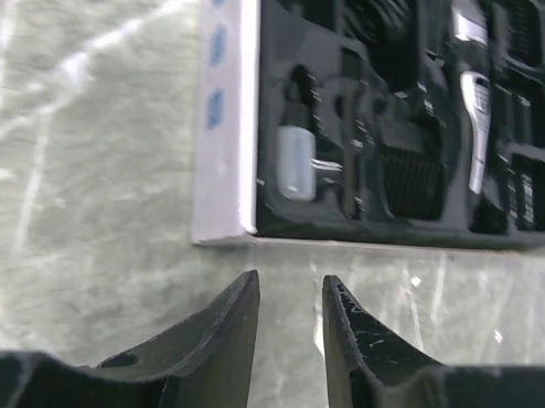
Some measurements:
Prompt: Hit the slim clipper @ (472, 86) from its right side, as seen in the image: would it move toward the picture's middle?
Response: yes

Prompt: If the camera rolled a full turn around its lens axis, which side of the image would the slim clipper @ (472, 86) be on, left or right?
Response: right

